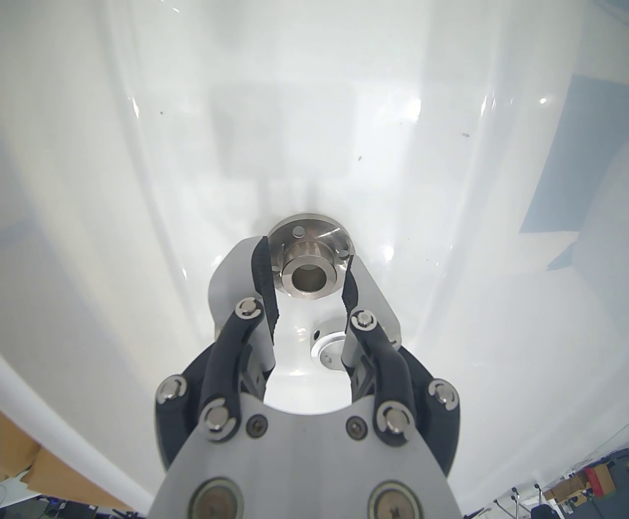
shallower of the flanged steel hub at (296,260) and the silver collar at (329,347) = The flanged steel hub.
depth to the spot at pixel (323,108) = 11 cm.
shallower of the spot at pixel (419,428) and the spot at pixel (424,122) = The spot at pixel (419,428).
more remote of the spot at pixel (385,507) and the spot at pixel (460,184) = The spot at pixel (460,184).
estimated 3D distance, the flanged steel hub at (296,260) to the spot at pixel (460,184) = 10 cm.
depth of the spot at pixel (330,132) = 11 cm.
